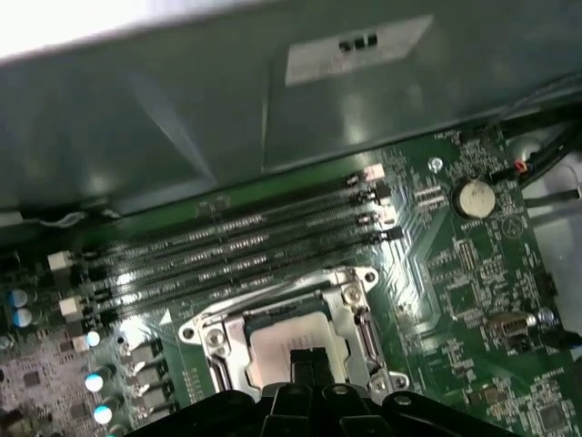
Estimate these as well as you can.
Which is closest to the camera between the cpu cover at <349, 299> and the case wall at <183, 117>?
the case wall

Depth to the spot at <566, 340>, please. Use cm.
18.2 cm

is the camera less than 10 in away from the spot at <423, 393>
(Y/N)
Y

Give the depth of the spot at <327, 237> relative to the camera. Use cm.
18.2 cm

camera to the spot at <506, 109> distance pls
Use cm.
17.8 cm

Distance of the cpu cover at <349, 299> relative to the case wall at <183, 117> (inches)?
5.0 in

